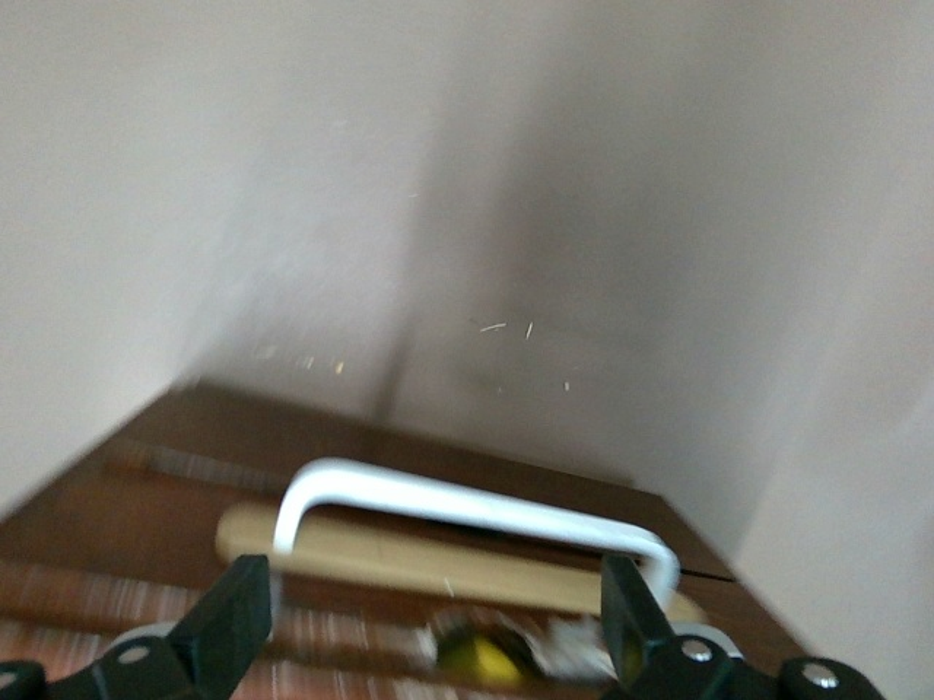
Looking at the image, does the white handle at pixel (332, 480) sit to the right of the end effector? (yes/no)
no
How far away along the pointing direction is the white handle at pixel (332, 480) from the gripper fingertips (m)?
0.051 m
